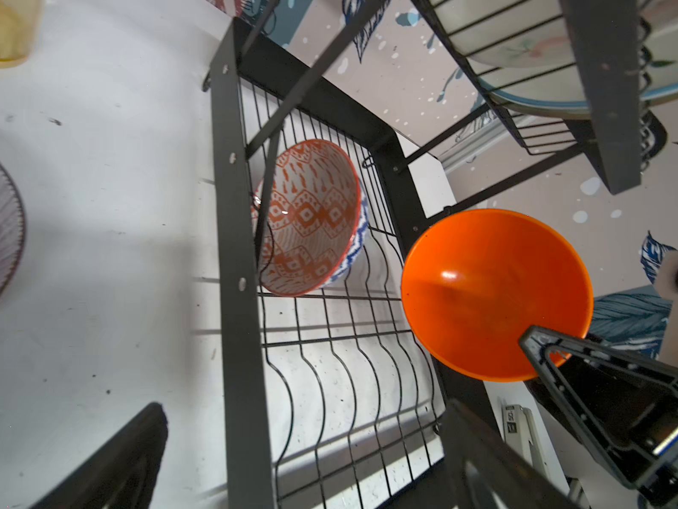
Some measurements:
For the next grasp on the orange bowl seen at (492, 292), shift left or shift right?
right
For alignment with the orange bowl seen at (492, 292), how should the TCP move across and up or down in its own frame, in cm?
right by 15 cm, down by 4 cm
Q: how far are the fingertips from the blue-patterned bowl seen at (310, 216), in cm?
approximately 20 cm
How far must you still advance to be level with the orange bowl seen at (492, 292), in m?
approximately 0.12 m
